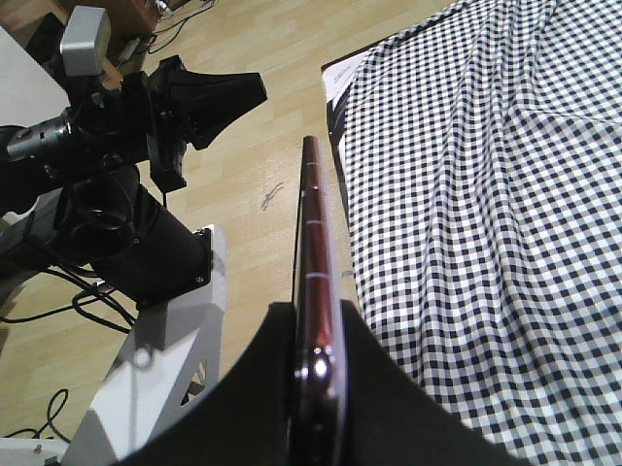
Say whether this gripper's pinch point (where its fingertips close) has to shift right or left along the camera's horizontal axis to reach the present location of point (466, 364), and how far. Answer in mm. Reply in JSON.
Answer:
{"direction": "right", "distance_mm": 194}

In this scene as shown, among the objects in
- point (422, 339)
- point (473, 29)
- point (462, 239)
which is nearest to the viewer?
point (422, 339)

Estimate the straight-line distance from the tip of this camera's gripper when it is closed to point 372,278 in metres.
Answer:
0.663

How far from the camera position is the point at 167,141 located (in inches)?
14.78

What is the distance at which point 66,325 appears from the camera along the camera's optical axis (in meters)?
1.855

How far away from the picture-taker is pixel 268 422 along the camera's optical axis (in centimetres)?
6.9

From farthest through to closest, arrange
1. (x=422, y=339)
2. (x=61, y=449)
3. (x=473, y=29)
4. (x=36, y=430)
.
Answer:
(x=36, y=430) → (x=473, y=29) → (x=422, y=339) → (x=61, y=449)

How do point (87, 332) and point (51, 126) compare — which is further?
point (87, 332)

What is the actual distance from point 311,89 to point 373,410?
2174 mm

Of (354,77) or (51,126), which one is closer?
(51,126)

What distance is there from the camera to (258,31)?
9.010 ft

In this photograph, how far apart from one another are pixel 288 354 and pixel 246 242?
5.382 ft

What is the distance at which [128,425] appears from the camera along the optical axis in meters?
0.485

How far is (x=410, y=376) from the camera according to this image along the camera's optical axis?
0.638m

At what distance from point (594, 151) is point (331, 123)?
0.511 metres

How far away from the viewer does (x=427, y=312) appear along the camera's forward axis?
663mm

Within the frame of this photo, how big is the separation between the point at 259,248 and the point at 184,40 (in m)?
2.004

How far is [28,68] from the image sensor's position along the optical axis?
2.497 meters

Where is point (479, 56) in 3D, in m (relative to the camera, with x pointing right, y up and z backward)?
(0.336, 0.323, -0.966)

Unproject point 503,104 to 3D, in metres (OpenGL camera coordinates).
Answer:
(0.333, 0.197, -0.836)

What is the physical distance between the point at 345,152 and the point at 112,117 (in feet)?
2.125

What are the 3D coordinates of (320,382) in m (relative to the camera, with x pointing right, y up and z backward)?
(0.002, -0.029, -0.086)

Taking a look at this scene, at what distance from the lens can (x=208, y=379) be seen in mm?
510

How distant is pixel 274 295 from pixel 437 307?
2.962 ft

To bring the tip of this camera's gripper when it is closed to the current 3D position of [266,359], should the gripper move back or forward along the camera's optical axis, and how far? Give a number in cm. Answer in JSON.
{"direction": "back", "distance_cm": 3.3}

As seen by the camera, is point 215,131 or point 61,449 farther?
point 61,449

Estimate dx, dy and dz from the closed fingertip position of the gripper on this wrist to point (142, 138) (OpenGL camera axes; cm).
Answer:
(-13.4, 9.4, -26.4)
